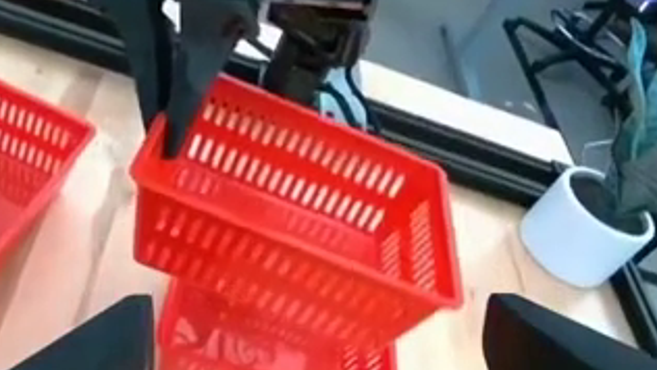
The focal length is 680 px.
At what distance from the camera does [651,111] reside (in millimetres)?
615

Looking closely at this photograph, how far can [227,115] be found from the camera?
35.7cm

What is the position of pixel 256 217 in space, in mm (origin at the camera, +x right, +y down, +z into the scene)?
(-40, 18, 369)

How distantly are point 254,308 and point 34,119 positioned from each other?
24.6 cm

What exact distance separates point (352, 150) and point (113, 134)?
0.261 m

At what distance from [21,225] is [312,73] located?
32.0cm

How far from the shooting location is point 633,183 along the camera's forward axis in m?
0.614

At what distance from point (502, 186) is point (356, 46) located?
0.224 m

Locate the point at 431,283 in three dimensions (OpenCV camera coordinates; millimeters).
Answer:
(47, 47, 323)

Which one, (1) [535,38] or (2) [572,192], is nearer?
(2) [572,192]

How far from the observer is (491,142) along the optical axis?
0.767 m

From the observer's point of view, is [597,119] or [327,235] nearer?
[327,235]

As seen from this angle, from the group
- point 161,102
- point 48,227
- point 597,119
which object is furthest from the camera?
point 597,119

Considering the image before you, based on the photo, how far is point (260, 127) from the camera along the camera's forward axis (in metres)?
0.362

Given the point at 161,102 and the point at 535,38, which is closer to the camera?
the point at 161,102

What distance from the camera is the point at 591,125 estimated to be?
311.3cm

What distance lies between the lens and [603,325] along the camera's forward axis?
0.636m

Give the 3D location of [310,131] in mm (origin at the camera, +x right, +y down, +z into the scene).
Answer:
(-11, -28, 364)

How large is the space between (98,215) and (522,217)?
43.4 cm

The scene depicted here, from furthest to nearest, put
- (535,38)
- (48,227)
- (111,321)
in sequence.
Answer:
(535,38), (48,227), (111,321)

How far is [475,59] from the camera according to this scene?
123.37 inches

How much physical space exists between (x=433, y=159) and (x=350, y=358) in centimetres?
29.3

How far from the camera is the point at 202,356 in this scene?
0.372 meters
